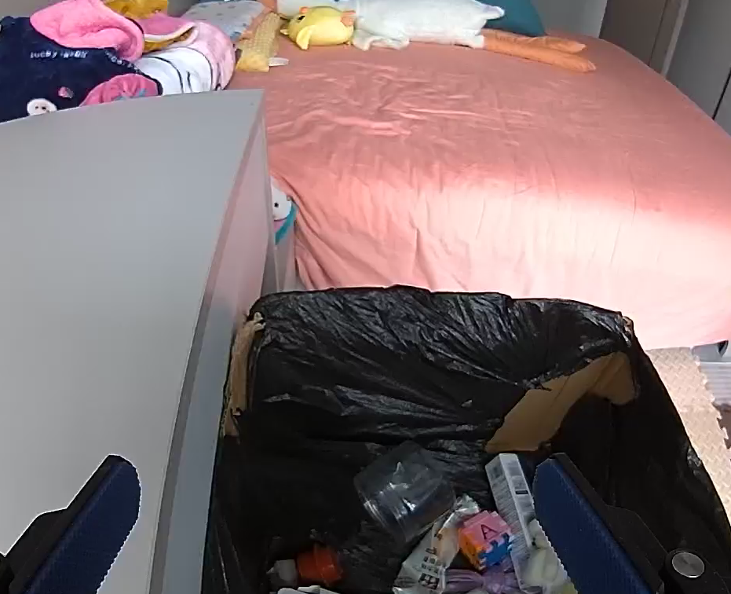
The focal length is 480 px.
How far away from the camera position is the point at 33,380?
0.643 feet

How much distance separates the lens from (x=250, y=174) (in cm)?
38.6

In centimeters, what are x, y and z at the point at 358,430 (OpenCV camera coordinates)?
(-0.6, 12.4, 43.9)

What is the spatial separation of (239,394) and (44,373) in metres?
0.154

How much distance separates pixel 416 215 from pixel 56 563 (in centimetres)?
85.5

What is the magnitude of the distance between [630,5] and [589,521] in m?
3.326

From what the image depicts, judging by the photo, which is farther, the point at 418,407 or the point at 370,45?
the point at 370,45

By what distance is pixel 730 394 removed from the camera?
1.105m

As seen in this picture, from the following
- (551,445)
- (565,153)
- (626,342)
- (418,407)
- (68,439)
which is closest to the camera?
(68,439)

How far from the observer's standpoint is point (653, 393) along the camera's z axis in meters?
0.317

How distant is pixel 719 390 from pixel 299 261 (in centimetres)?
122.0

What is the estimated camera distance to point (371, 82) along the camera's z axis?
3.796 ft

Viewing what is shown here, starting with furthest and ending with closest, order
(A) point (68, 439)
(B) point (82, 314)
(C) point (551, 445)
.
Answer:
1. (C) point (551, 445)
2. (B) point (82, 314)
3. (A) point (68, 439)

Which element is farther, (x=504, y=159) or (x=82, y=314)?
(x=504, y=159)

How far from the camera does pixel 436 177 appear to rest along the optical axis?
87.9 centimetres

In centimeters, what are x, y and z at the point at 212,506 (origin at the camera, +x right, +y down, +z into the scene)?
(-8.8, 12.0, 25.0)

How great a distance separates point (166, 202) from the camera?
299mm

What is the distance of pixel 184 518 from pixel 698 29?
2896 mm

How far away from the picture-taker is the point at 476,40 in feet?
4.747

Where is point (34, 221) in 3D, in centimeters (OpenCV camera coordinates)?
(-23.2, -5.8, 28.1)

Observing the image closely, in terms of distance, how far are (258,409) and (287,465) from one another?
2.33 inches

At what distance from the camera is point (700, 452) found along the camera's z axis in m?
0.964
